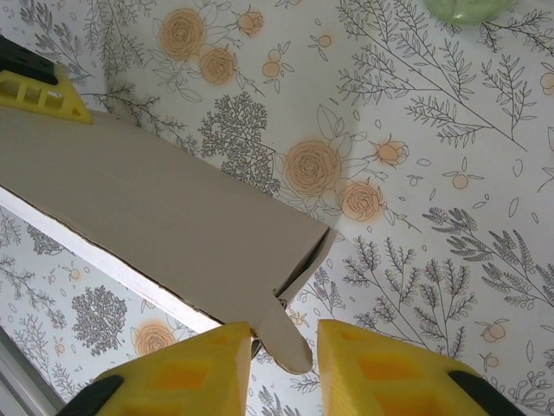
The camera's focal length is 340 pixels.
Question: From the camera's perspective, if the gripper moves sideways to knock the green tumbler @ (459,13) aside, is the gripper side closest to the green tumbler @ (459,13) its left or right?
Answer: Right.

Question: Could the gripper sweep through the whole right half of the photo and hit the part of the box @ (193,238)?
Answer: No.

